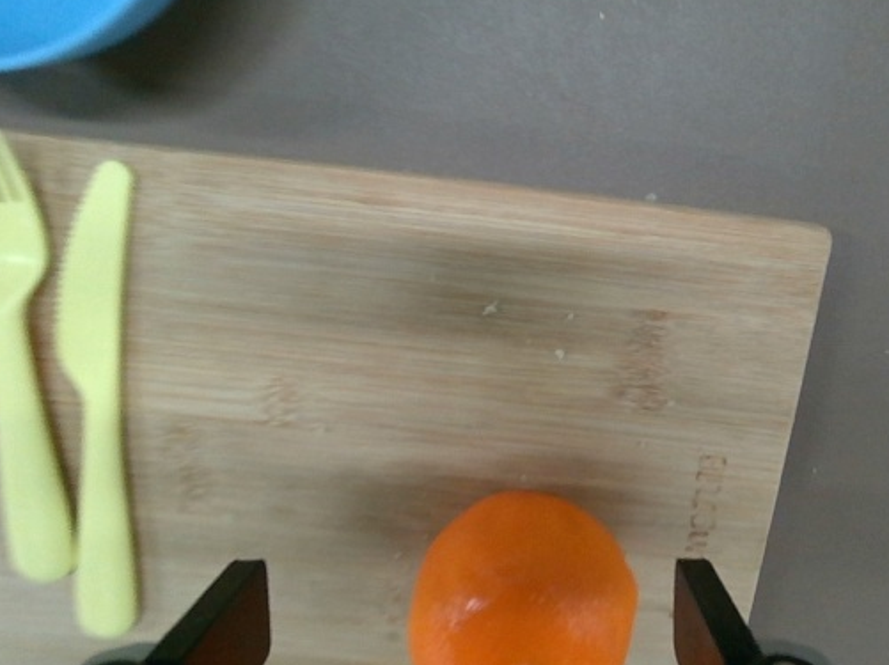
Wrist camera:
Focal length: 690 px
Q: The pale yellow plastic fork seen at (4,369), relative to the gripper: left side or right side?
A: left
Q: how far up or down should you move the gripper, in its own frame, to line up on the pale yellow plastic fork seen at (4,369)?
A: 0.038 m up
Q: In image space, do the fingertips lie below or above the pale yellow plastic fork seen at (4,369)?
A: below
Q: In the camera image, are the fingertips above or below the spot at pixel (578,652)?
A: above
